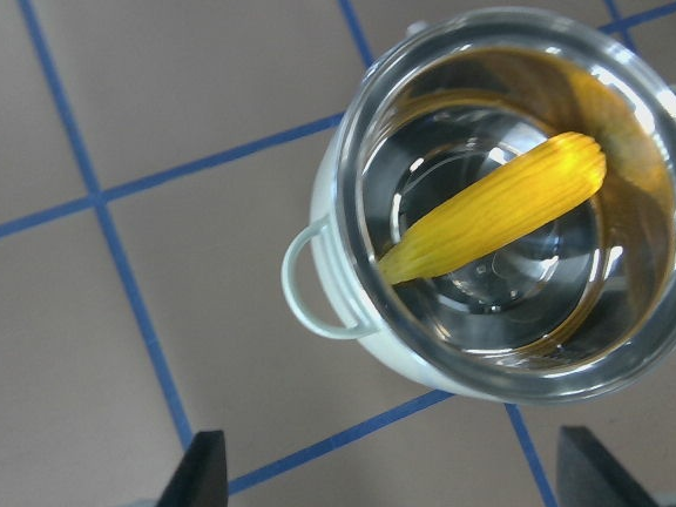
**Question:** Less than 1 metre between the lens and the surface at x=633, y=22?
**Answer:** yes

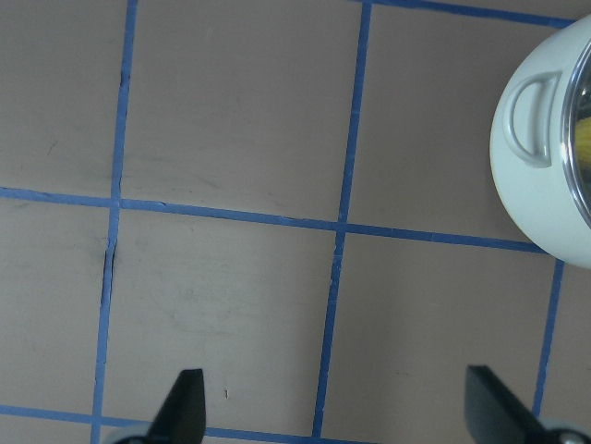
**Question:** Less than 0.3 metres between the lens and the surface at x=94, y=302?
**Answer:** no

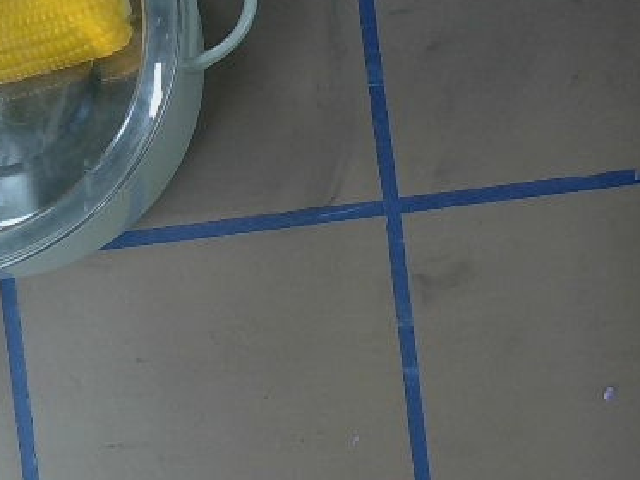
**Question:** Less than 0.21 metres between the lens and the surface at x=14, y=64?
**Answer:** no

